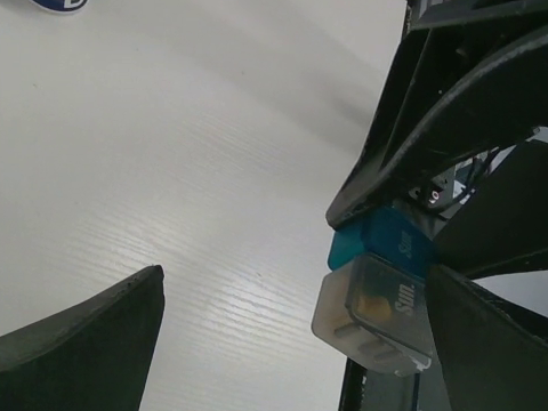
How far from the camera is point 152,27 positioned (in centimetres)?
41.2

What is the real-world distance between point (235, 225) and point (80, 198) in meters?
0.121

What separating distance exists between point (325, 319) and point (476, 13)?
0.100m

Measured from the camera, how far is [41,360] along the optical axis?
0.083 m

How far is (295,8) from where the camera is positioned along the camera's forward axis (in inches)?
20.38

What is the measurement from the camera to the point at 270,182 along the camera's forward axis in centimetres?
41.3

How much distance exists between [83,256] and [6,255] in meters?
0.046

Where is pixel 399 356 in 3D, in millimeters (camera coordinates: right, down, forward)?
(41, 50, 144)

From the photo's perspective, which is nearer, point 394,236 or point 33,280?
point 394,236

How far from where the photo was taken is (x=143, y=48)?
1.311ft

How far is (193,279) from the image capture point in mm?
345

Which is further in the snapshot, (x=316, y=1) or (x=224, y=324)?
(x=316, y=1)

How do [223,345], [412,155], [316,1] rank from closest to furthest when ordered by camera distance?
[412,155] → [223,345] → [316,1]

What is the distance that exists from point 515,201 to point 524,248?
0.023 meters

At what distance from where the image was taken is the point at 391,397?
0.386m

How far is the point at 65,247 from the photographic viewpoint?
12.26 inches

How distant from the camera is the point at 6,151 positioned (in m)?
0.316

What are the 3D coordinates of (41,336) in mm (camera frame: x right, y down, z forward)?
(-48, 27, 93)

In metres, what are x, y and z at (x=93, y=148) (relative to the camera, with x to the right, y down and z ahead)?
(-0.136, -0.042, 0.345)

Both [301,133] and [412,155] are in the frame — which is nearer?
[412,155]

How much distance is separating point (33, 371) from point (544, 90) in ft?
0.374

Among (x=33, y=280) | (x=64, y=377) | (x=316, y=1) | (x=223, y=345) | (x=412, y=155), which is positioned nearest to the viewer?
(x=64, y=377)

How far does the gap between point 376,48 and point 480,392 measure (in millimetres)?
537
